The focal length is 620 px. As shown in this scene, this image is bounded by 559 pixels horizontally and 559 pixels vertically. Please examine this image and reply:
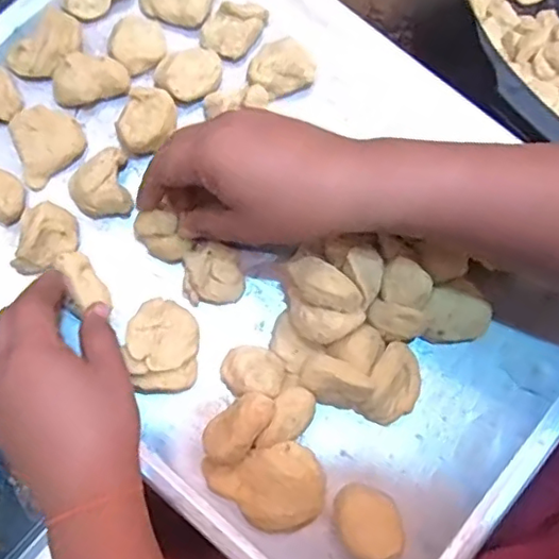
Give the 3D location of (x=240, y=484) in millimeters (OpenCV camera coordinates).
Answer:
(-23, 120, 360)

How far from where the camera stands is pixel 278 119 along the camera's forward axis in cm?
35.9

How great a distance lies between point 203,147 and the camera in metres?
0.327

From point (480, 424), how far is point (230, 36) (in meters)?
0.302

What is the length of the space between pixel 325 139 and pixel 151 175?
9.9 centimetres

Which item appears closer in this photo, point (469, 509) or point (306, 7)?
point (469, 509)

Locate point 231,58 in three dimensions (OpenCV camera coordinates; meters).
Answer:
(-0.034, -0.151, 0.433)

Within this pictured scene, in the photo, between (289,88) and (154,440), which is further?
(289,88)

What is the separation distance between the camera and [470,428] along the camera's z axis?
39.3cm

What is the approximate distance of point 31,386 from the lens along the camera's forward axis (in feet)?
0.978

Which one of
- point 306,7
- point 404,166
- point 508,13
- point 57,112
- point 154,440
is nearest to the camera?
point 404,166

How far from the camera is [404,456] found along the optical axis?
15.16 inches

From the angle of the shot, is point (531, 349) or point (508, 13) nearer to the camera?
point (531, 349)

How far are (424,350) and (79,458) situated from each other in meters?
0.223

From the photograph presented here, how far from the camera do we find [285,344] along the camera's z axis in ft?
1.243

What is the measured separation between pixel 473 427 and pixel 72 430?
242 mm

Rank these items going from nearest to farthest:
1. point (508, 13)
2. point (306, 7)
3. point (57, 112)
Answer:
point (57, 112), point (306, 7), point (508, 13)

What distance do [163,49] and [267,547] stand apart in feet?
1.080

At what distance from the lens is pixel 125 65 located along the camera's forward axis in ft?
1.362

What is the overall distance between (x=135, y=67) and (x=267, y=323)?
0.633 ft

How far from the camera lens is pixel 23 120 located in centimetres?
39.6

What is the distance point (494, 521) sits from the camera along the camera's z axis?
38.1 cm

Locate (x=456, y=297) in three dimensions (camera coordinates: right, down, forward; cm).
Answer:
(10.8, 1.1, 39.0)
